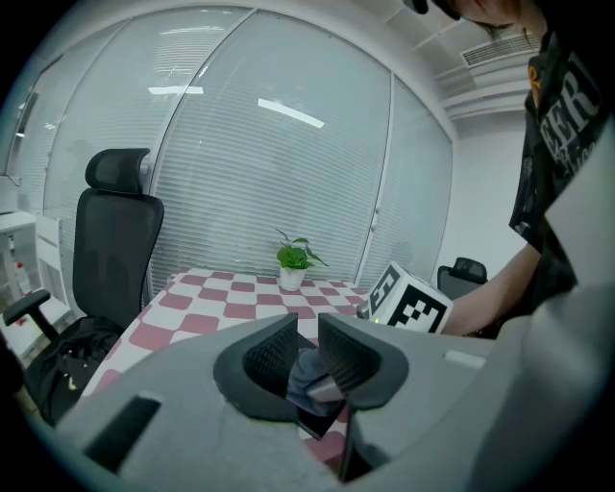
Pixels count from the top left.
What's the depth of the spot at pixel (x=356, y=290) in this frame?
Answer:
67.9 centimetres
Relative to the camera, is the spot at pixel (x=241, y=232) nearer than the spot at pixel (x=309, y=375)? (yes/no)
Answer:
no
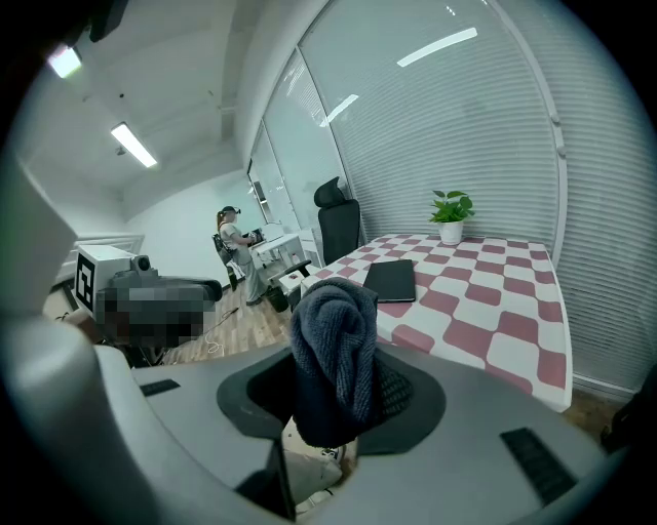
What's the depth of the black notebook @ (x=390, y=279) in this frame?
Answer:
44.5 centimetres
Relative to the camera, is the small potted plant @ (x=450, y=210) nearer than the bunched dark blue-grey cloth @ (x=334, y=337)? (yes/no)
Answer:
no
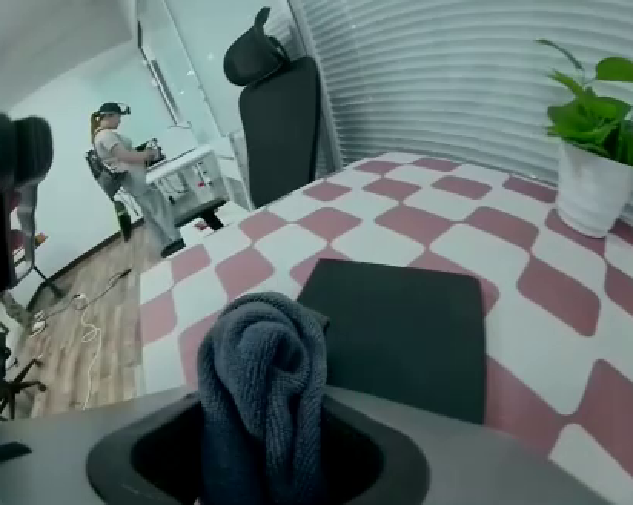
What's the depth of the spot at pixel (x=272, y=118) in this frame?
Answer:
66.0 centimetres
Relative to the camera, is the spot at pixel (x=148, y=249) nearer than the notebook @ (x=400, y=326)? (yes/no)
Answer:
no
